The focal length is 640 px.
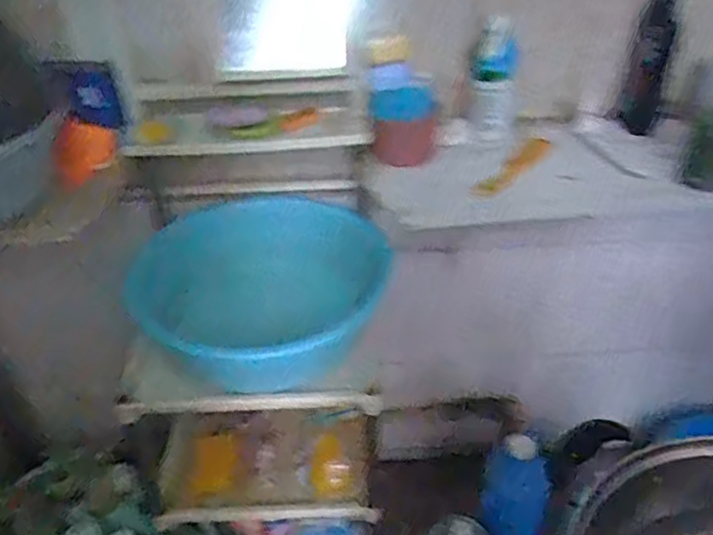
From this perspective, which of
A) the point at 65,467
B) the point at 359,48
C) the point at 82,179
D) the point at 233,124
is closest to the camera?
the point at 359,48

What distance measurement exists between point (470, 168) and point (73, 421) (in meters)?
0.85

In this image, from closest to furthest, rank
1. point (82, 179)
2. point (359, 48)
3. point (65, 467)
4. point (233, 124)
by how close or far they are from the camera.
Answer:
point (359, 48)
point (233, 124)
point (82, 179)
point (65, 467)

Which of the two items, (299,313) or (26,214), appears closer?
(26,214)

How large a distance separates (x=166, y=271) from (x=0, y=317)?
29.4 centimetres

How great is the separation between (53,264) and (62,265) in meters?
0.01

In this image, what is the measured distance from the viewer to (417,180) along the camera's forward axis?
99.4 cm

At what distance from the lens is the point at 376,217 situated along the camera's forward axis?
106.7 centimetres

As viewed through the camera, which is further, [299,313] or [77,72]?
[299,313]

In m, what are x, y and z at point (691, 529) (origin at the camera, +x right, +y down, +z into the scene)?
(0.244, 0.191, 0.471)

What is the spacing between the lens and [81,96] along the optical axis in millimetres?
939

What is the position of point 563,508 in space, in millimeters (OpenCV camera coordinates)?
(372, 432, 1156)

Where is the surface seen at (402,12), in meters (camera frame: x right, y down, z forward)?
(0.077, -0.427, 1.078)

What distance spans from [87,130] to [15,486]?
670 millimetres

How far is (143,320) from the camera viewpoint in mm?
1192

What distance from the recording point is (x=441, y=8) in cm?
93.0

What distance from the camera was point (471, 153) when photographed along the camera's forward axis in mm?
966

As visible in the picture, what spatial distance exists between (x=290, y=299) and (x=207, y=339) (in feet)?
0.60

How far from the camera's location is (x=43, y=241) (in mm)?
1087

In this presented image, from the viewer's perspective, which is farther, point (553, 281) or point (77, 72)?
point (553, 281)

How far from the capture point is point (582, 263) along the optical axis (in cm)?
111.1

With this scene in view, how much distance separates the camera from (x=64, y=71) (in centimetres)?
91.6

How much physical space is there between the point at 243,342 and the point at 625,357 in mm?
774
